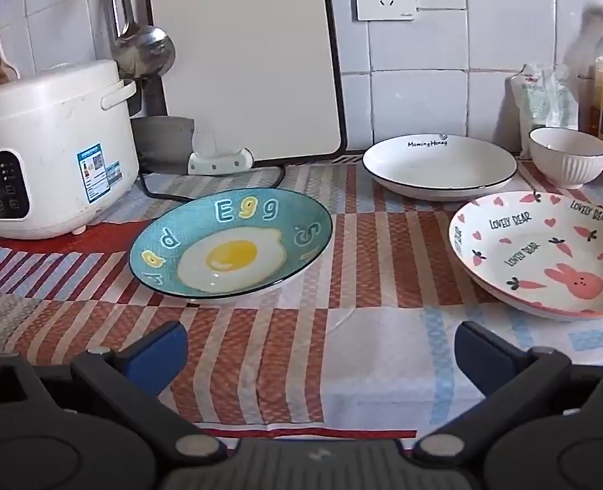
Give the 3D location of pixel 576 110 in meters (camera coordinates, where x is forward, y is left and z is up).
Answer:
(0.518, -0.424, 0.204)

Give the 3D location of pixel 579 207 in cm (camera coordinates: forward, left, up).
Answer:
(36.5, -28.9, 3.7)

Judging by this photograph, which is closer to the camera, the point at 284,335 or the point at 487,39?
the point at 284,335

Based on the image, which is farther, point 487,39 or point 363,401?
point 487,39

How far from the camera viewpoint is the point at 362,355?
0.938 ft

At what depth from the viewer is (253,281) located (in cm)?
36.3

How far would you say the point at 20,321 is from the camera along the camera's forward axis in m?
0.344

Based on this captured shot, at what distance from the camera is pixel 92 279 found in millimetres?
402

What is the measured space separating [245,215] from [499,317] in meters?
0.288

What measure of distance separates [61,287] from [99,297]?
0.204 ft

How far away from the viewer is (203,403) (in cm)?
28.4

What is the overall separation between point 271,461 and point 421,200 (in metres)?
0.449

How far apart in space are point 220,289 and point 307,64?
0.350 meters

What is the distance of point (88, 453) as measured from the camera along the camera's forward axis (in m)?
0.052

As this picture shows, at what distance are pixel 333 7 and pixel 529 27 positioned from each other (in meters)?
0.299

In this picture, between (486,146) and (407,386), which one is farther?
(486,146)

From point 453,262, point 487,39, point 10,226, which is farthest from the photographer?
point 487,39

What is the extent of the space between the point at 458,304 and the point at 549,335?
8.0 cm

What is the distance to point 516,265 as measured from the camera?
13.16 inches

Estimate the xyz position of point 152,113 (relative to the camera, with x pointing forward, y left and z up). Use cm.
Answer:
(61.2, 23.9, 20.7)

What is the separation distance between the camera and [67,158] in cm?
43.5

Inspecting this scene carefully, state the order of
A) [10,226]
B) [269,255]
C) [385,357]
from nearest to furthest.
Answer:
1. [385,357]
2. [269,255]
3. [10,226]

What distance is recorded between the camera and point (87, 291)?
0.383 meters
